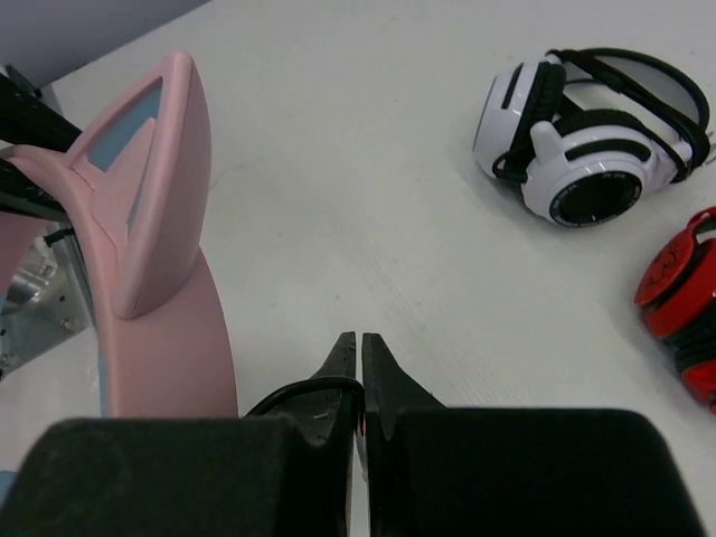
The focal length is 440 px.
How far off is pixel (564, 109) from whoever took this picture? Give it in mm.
368 millimeters
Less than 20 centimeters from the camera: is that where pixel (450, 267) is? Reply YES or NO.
NO
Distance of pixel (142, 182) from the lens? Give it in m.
0.089 meters
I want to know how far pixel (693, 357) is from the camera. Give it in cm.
28.8 centimeters
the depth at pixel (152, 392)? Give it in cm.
8.7 centimeters
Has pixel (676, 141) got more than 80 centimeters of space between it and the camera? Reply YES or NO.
NO
